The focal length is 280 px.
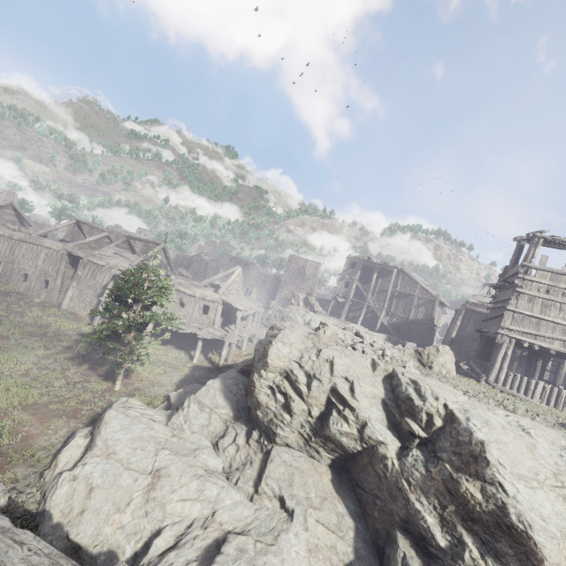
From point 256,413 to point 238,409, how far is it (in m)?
1.73

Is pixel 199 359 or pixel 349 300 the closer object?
pixel 199 359

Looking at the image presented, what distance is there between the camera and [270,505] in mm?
9008

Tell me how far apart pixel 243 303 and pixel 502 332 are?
21.3m

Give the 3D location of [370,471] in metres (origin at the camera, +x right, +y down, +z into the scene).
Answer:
(2.80, 6.02, 9.02)

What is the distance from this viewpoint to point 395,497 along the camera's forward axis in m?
8.05

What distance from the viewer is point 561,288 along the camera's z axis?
14.0 metres

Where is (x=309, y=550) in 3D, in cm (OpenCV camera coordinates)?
(74, 737, 780)

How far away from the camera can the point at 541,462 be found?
307 inches

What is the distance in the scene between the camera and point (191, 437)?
37.5 feet

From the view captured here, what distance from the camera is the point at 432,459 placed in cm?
821

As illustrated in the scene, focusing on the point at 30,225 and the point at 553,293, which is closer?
the point at 553,293

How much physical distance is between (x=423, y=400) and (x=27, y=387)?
17411 mm

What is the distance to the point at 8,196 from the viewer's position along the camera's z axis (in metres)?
62.6

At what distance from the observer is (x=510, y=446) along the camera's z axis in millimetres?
7727

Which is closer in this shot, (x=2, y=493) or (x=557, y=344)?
(x=2, y=493)

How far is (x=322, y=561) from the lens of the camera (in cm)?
770

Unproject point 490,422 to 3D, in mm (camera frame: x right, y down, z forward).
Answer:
(6183, 4153, 8438)

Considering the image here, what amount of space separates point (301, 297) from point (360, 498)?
2794 centimetres

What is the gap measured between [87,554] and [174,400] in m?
7.48

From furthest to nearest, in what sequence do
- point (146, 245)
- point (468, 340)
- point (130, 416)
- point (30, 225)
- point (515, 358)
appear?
point (146, 245) → point (30, 225) → point (468, 340) → point (515, 358) → point (130, 416)

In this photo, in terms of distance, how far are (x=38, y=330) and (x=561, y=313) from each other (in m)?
32.9

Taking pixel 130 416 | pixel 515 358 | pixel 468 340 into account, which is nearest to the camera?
pixel 130 416
